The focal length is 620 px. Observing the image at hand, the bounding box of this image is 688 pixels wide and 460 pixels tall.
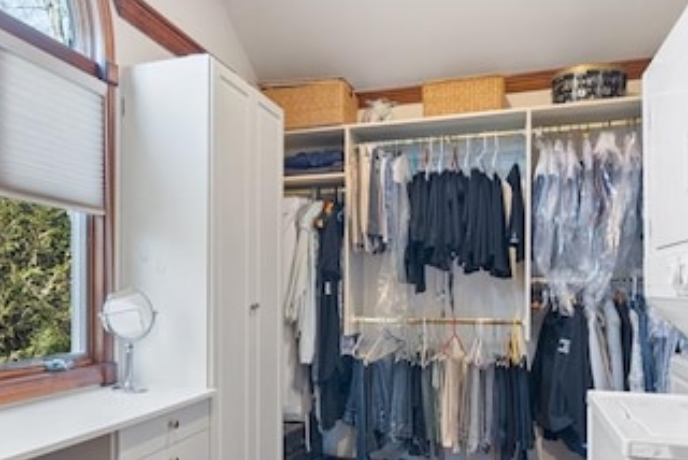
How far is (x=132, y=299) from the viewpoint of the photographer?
2213 mm

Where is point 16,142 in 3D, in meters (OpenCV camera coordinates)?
(-1.12, -0.30, 2.03)

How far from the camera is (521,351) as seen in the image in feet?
11.4

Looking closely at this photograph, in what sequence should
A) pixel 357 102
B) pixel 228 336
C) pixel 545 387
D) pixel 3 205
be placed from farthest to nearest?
pixel 357 102
pixel 545 387
pixel 228 336
pixel 3 205

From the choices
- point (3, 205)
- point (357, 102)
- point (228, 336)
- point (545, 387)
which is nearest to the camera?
point (3, 205)

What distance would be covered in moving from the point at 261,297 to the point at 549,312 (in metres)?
1.56

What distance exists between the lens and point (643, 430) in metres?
1.34

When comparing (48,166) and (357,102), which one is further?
(357,102)

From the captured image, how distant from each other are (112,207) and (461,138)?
2141 mm

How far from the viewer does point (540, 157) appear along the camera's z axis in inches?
139

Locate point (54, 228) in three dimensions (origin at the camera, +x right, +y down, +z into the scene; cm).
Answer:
(-112, 0, 230)

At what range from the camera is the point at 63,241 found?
7.68ft

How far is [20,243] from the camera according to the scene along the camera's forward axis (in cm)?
214

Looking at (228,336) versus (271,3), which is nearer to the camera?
(228,336)

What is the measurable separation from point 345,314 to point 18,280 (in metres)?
1.96

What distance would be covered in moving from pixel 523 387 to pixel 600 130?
1457mm

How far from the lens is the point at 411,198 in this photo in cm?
358

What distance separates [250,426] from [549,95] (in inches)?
98.8

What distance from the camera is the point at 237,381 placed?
259 centimetres

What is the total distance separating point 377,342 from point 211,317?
1.54 m

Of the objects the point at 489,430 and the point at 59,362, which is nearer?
the point at 59,362

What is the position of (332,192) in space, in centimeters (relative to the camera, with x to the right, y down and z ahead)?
(-9, -22, 393)

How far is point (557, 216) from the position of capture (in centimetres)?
341
